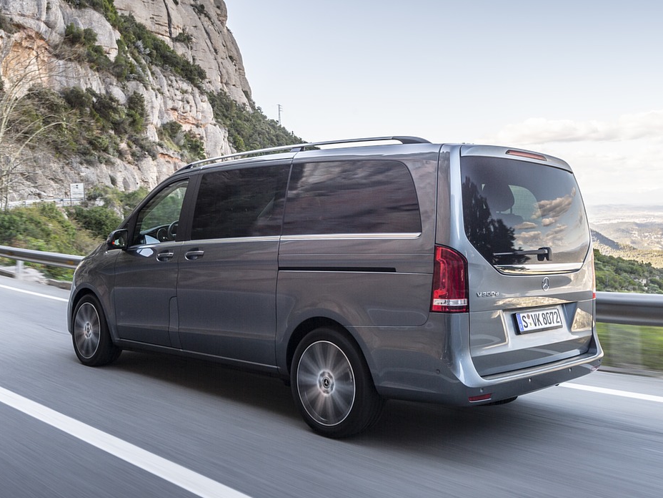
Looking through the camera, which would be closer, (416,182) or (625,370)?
(416,182)

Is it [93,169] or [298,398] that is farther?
[93,169]

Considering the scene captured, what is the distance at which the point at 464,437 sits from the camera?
165 inches

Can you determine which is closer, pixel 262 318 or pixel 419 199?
pixel 419 199

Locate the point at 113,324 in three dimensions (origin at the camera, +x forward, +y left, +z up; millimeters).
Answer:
(5913, 1848, -640)

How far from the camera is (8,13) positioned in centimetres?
5492

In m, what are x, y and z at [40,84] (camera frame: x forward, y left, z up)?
(29.75, 12.44, 7.01)

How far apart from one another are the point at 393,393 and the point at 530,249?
1.17 metres

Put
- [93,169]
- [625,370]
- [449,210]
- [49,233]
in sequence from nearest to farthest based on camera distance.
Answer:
1. [449,210]
2. [625,370]
3. [49,233]
4. [93,169]

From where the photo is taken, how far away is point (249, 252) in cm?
473

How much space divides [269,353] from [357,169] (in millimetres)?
1338

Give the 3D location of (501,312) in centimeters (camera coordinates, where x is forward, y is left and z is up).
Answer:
(389, -95, -35)

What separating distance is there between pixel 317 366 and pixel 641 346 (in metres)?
3.56

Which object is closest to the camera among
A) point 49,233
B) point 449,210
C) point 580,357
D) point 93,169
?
point 449,210

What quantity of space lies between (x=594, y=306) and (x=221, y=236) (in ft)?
8.55

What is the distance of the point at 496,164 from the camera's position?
405 centimetres

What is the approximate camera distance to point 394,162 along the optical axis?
4.05m

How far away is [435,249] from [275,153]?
1575 mm

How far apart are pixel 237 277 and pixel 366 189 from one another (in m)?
1.19

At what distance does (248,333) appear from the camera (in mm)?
4712

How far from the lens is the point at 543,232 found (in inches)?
166

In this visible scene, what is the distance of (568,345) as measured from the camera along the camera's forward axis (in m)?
4.38

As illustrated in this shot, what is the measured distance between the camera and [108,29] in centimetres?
6822
